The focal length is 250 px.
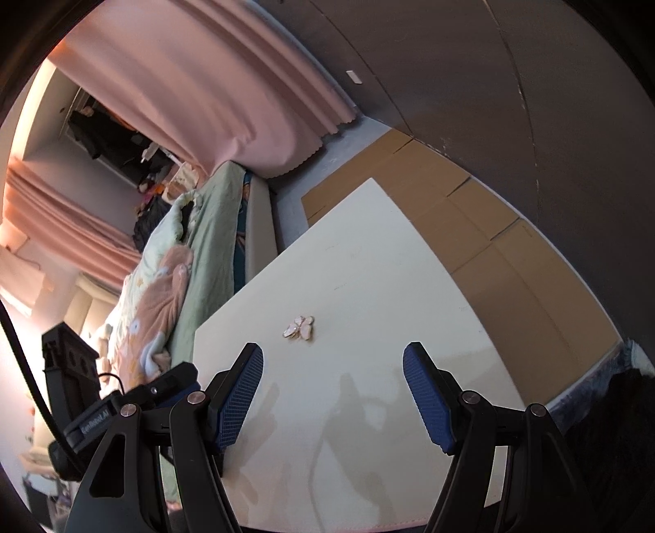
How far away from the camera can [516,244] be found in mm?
543

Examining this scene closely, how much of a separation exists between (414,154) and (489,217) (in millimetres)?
501

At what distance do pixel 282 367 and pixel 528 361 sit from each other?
1.724ft

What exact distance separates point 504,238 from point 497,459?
2.116 feet

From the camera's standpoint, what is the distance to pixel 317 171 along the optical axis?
1.432m

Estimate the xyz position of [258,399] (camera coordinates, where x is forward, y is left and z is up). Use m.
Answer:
(0.263, 0.085, -0.137)

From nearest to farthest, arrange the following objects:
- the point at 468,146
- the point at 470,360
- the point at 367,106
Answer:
1. the point at 470,360
2. the point at 468,146
3. the point at 367,106

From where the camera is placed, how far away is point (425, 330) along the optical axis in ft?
0.597

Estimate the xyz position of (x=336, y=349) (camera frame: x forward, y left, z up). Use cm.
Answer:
(23.1, -0.4, -6.2)

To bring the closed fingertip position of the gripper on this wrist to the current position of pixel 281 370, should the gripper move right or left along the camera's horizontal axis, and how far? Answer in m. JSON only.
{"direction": "left", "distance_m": 0.056}

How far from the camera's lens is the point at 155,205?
156.0cm

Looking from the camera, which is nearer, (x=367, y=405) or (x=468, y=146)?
(x=367, y=405)

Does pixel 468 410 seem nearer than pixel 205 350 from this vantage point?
Yes

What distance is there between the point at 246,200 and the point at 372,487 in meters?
1.242

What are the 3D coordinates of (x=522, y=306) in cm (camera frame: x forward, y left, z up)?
(47.8, -45.9, -5.8)

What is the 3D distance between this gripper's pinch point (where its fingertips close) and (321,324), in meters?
0.128

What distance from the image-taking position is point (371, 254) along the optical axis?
25.4 cm

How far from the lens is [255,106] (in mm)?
1155

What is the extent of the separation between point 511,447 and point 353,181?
1.219 m

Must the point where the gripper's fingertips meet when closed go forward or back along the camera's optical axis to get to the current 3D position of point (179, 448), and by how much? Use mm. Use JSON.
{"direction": "back", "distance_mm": 79}

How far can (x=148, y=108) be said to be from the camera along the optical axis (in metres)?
0.926

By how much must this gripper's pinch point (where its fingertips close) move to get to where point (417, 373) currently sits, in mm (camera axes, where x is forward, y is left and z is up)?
(-33, -34, -1)

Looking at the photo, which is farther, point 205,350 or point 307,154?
point 307,154

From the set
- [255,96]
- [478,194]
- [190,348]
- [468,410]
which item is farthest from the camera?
[255,96]

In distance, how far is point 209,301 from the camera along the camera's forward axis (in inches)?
22.12

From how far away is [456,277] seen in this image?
630 mm

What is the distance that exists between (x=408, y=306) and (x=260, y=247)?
2.765ft
